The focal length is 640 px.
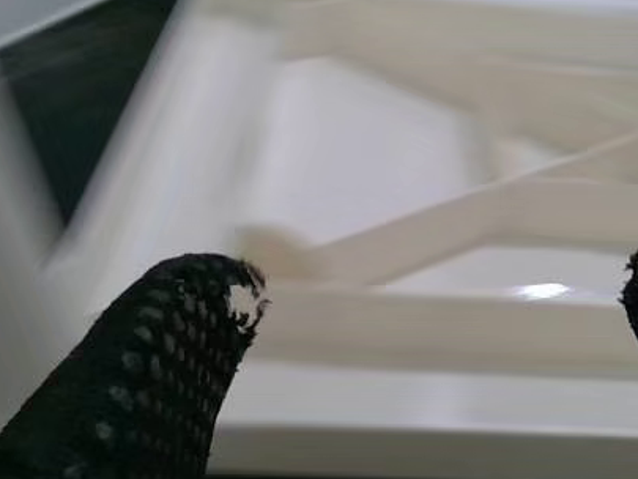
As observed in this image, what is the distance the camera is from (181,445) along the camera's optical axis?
0.075 m

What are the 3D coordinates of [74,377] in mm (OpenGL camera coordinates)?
(-25, -14, -68)

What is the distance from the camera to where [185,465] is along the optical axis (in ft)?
0.249

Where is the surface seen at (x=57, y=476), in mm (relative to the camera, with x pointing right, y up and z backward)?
(-23, -21, -58)

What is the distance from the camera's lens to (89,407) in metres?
0.063

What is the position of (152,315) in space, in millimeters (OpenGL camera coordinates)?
(-19, -9, -75)

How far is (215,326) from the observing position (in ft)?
0.288

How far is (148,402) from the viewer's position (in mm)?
69

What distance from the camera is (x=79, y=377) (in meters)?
0.067

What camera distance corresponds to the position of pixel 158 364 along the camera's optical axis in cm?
7.2

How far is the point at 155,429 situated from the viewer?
6.9cm

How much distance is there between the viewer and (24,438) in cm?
6.1
